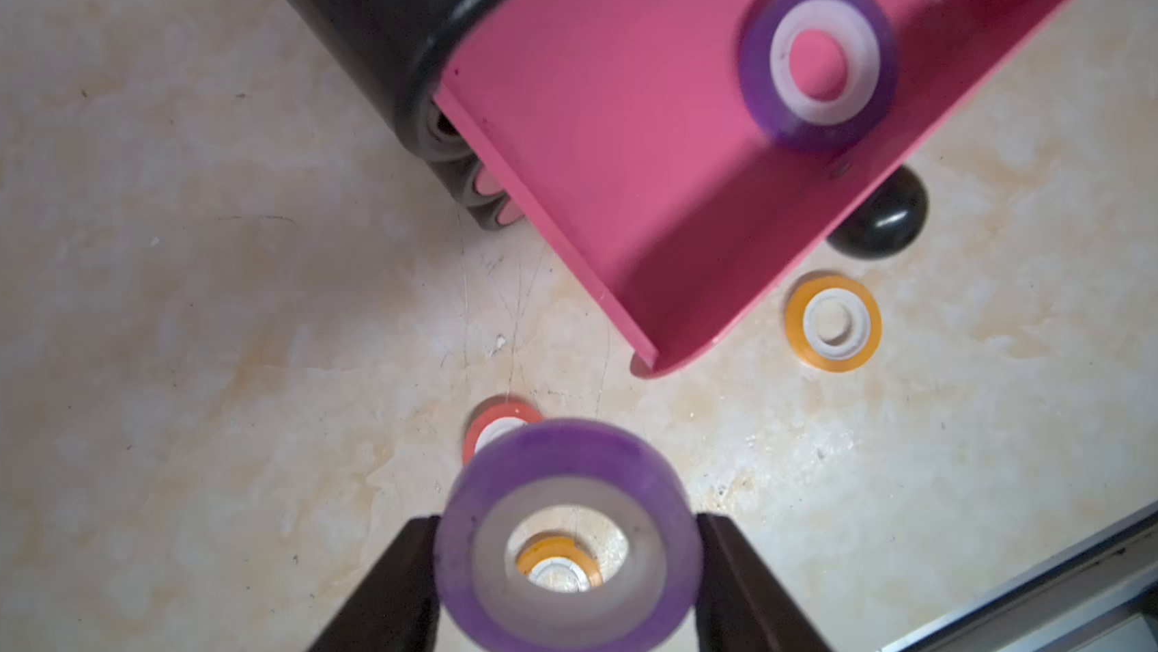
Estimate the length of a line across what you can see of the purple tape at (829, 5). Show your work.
Real span ≈ 5.6 cm
Edges: (739, 62), (898, 62)
Span in pixels = 898 − 739 = 159 px
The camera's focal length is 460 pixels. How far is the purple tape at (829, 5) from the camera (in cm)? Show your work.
Distance = focal length × real span / span in pixels = 460 × 5.6 / 159 = 16.2 cm
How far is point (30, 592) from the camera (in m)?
0.267
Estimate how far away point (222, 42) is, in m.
0.293
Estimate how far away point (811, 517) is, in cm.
27.2
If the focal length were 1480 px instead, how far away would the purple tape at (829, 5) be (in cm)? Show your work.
Distance = focal length × real span / span in pixels = 1480 × 5.6 / 159 = 52.1 cm
